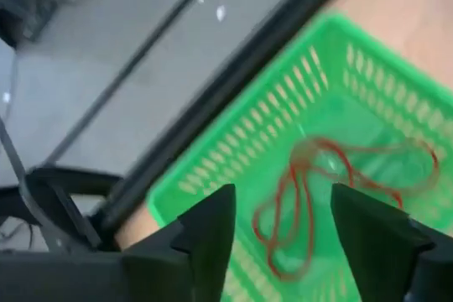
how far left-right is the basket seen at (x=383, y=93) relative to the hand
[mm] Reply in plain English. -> The left/right displacement of the basket seen at (x=383, y=93) relative to the tool tip is 57 millimeters to the right.
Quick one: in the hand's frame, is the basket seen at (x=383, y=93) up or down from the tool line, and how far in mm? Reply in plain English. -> The TCP, moving up or down in the tool frame to center on the basket seen at (x=383, y=93), needs to go 36 millimeters up.
